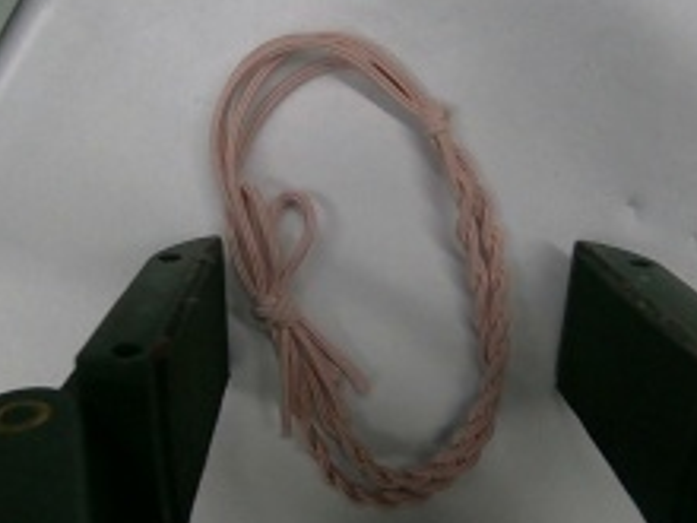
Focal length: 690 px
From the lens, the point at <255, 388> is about 10.9 cm away.
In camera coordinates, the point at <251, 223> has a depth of 10.5 cm.
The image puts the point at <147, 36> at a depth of 10.1 cm.
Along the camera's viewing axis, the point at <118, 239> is 10.6 cm out.
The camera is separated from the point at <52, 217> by 10.5 cm.
